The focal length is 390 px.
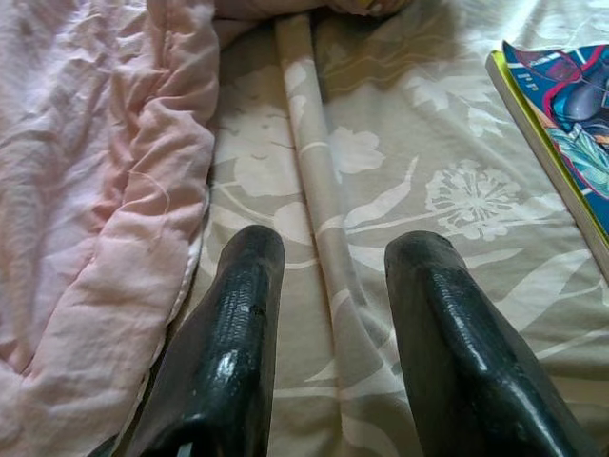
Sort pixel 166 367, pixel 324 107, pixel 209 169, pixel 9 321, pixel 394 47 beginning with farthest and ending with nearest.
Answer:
pixel 394 47 > pixel 324 107 > pixel 209 169 > pixel 9 321 > pixel 166 367

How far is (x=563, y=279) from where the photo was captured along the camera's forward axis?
0.707ft

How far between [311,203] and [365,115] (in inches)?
3.64

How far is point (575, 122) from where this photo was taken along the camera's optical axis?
0.27m

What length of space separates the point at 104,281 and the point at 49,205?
0.05 metres

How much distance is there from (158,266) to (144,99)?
0.10 m

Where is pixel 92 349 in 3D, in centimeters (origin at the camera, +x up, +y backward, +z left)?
(-5.5, -17.2, 9.6)

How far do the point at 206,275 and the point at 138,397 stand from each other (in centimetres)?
6.6

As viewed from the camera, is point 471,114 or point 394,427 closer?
point 394,427

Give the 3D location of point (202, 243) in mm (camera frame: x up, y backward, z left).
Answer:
(-9, -215, 58)

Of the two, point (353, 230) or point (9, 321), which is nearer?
point (9, 321)

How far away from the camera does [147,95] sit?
225 millimetres

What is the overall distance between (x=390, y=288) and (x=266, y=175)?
0.15 metres

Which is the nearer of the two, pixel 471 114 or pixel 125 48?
pixel 125 48

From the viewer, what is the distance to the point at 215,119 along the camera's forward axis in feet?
0.83

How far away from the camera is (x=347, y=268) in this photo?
0.663 feet

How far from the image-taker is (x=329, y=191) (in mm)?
227

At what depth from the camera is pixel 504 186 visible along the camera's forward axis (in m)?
0.25

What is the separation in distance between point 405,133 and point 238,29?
5.91 inches

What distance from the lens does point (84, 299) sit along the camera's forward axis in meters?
0.18

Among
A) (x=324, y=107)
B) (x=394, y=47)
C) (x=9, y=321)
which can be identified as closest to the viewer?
(x=9, y=321)

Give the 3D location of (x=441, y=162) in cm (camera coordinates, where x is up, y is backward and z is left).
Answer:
(4.3, -25.6, -8.9)

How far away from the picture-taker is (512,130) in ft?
0.90
